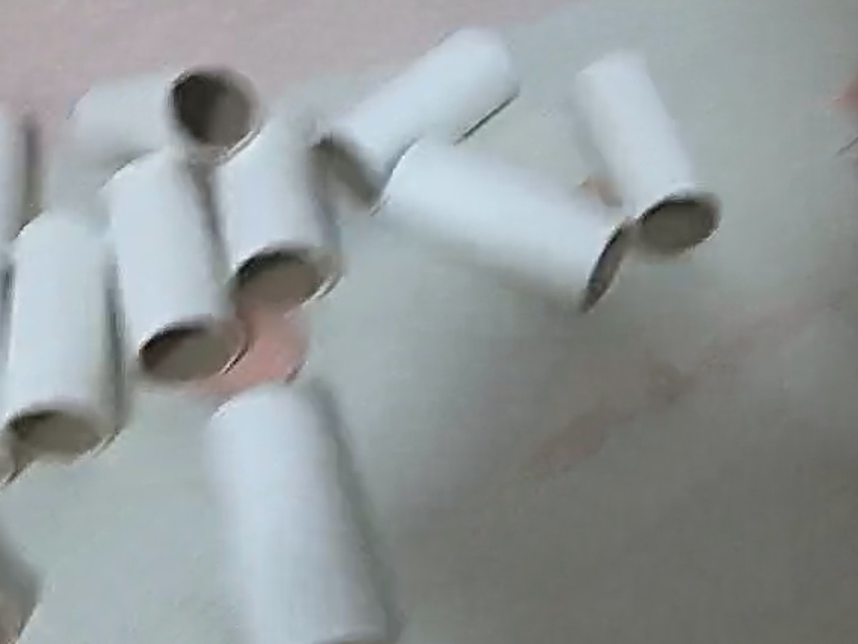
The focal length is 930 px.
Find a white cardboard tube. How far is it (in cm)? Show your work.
Location: (314, 599)
Opposite edges: (228, 553), (370, 516)
Apparent size = sqrt((370 - 228)^2 + (553 - 516)^2) = 147 px
Actual size ≈ 5.5 cm
Depth = focal length * actual size / apparent size = 930 * 5.5 / 147 = 34.8 cm
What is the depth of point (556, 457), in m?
0.358
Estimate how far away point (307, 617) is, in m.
0.317
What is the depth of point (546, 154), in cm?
43.6
